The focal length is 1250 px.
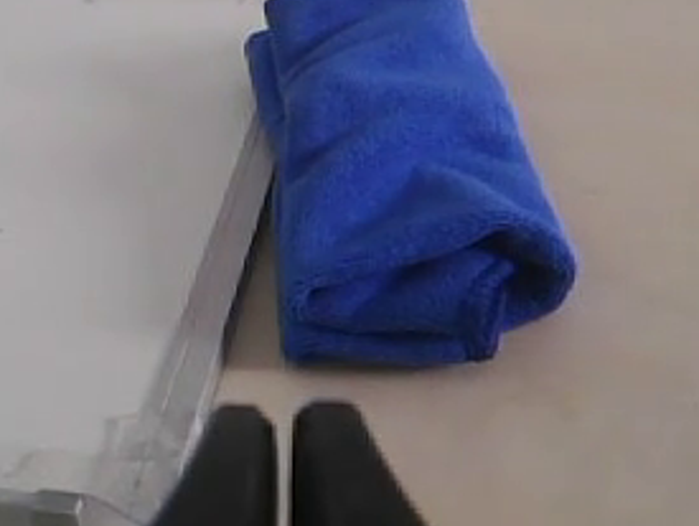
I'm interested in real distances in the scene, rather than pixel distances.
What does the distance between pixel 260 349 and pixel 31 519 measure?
3.58 inches

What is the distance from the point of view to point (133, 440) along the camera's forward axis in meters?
0.339

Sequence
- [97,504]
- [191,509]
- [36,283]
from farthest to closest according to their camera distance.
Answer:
[36,283] → [97,504] → [191,509]

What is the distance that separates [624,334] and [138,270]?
0.147 m

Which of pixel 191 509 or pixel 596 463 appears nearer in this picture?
pixel 191 509

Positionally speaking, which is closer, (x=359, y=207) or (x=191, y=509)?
(x=191, y=509)

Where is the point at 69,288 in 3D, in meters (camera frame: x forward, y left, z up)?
(0.386, 0.086, -0.008)

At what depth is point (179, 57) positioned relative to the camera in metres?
0.482

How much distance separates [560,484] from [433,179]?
98 millimetres

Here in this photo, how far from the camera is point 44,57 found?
48.6 centimetres

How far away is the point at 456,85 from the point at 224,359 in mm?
116

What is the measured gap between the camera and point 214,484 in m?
0.100

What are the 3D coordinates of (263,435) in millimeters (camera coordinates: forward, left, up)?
(112, 8, -15)

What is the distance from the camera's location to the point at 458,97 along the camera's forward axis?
397 mm

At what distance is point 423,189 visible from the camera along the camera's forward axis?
0.371m

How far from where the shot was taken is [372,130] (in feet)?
1.246

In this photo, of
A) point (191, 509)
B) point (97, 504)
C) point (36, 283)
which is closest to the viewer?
point (191, 509)

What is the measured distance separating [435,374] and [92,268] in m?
0.114

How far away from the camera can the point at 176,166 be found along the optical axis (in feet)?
1.409

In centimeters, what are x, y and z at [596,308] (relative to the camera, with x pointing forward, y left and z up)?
(37.4, -7.2, -1.3)

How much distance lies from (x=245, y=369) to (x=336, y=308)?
0.034 m

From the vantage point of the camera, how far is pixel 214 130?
17.46 inches
